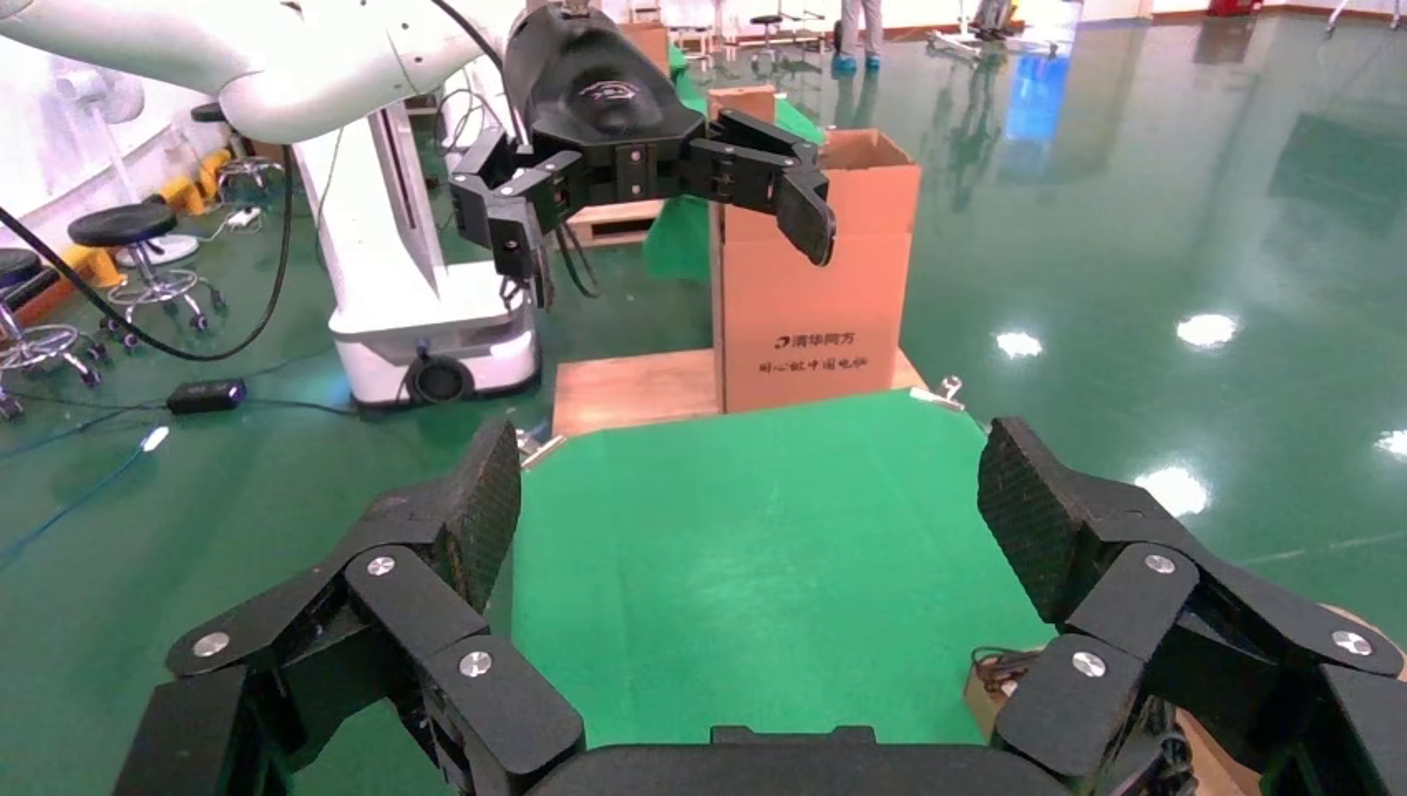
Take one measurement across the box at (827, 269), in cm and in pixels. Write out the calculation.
Physical size ≈ 38.5 cm
Edges: (714, 273), (906, 267)
Size in the image = √((906 − 714)² + (273 − 267)²) = 192 px
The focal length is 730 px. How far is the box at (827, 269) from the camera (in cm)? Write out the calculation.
Distance from the camera = focal length × physical size / size in the image = 730 × 38.5 / 192 = 146.4 cm
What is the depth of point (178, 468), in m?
1.962
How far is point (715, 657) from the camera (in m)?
0.670
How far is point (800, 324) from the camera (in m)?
1.502
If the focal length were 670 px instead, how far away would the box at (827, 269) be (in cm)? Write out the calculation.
Distance from the camera = focal length × physical size / size in the image = 670 × 38.5 / 192 = 134.3 cm
